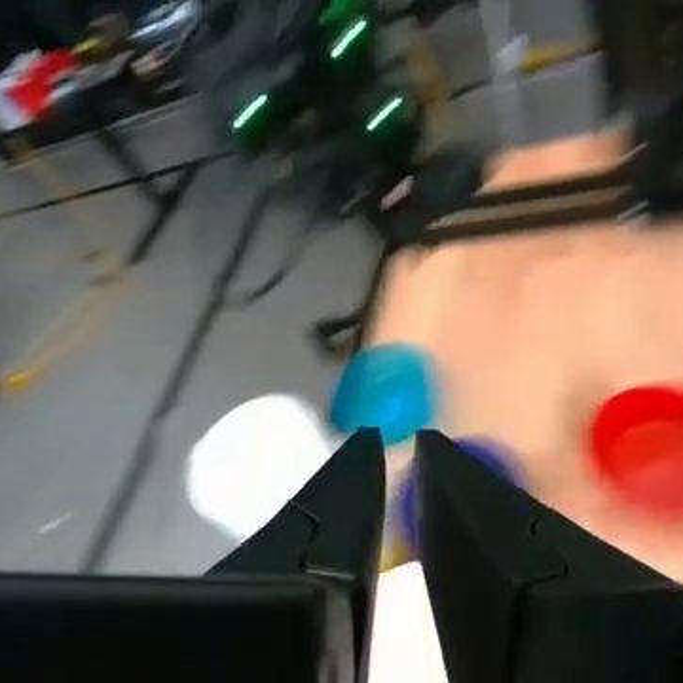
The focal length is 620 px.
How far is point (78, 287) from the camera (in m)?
2.879
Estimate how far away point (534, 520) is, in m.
0.071
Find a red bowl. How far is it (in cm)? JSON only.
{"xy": [659, 433], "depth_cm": 54.3}
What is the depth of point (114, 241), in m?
3.028
